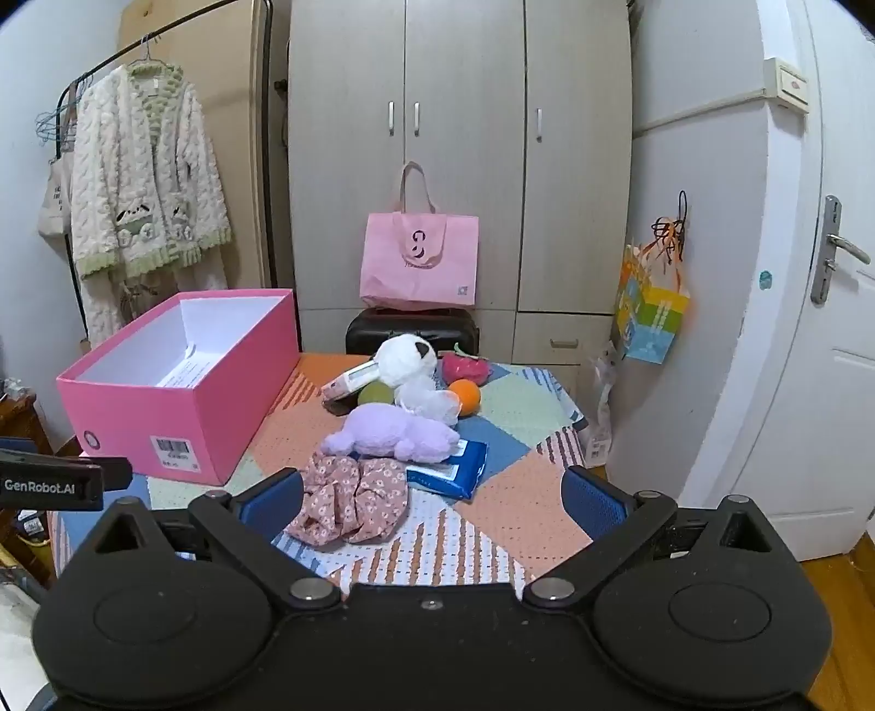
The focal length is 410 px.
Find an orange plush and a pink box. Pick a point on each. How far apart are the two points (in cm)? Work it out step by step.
Orange plush: pixel (472, 396), depth ≈ 45.9 cm
Pink box: pixel (178, 393), depth ≈ 29.4 cm
Difference across the image ≈ 25.8 cm
Depth difference = 45.9 − 29.4 = 16.5 cm
Total distance = √(difference across the image² + depth difference²) = √(25.8² + 16.5²) = 30.6 cm
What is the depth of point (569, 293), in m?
1.243
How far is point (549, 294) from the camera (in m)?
1.244
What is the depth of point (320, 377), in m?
0.551
